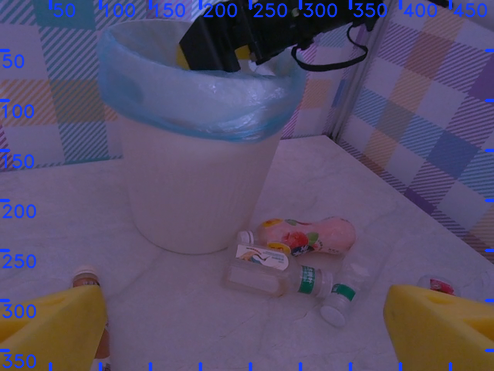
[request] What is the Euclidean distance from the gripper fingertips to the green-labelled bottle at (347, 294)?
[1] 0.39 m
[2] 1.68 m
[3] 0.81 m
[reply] 1
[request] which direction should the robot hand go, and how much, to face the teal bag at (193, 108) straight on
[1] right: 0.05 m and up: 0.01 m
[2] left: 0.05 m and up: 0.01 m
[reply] 2
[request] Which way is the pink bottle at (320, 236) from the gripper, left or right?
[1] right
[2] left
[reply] 1
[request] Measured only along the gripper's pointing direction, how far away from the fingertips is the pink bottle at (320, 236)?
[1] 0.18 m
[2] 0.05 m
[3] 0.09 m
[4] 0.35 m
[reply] 4
